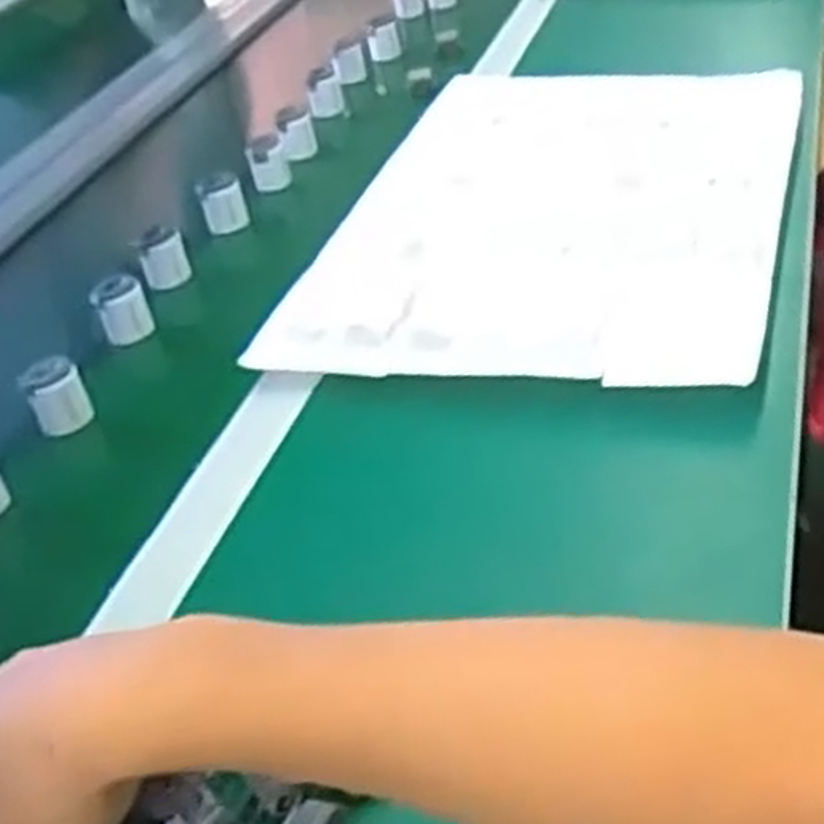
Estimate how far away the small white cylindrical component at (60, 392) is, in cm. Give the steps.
Edges: (39, 360), (75, 433)
Physical size ≈ 5.1 cm
Size in the image = √((75 − 39)² + (433 − 360)²) = 81 px
Focal length ≈ 1170 px
Distance = focal length × physical size ÷ size in the image = 1170 × 5.1 ÷ 81 = 73.7 cm
